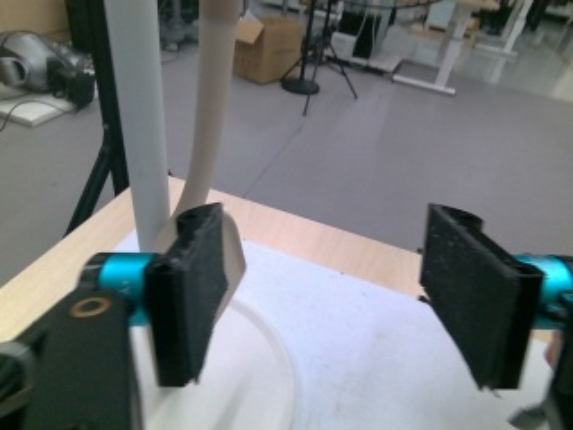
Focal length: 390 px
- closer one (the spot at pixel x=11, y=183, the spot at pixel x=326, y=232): the spot at pixel x=326, y=232
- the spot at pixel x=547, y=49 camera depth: 5.0 m
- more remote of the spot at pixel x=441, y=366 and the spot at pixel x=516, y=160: the spot at pixel x=516, y=160
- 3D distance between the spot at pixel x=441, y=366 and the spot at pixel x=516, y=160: 2.3 m
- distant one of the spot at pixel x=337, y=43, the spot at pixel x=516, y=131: the spot at pixel x=337, y=43
